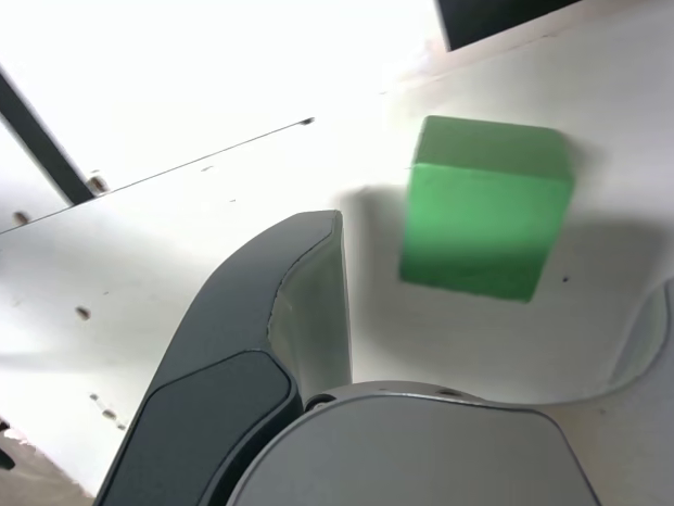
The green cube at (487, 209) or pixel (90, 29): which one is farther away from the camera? Pixel (90, 29).
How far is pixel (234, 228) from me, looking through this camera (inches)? 7.4 inches.
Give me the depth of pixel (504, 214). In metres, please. 0.108 metres.
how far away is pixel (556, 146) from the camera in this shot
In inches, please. 4.7 inches.
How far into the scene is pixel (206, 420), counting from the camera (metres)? 0.064 metres.
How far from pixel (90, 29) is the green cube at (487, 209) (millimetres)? 153 millimetres.
